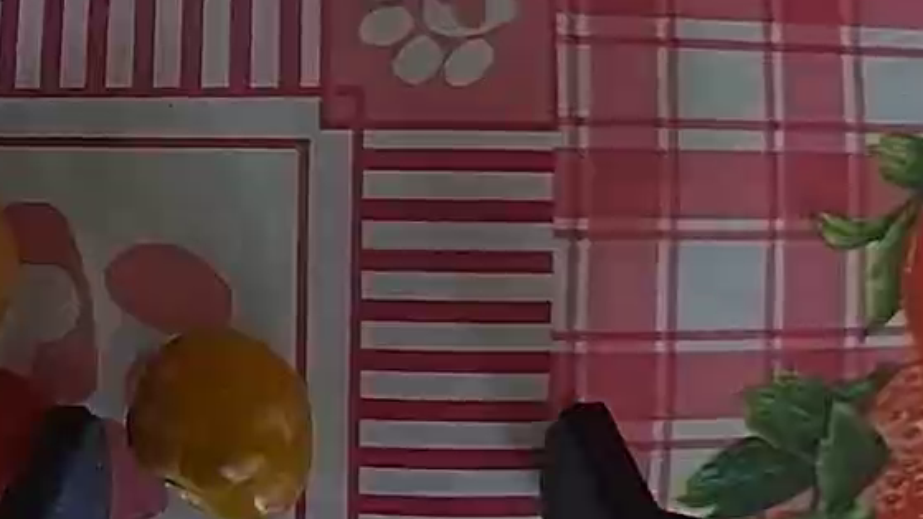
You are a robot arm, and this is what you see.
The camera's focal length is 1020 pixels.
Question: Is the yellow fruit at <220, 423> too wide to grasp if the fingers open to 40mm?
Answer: no

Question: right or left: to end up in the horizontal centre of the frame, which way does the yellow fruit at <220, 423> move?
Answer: right

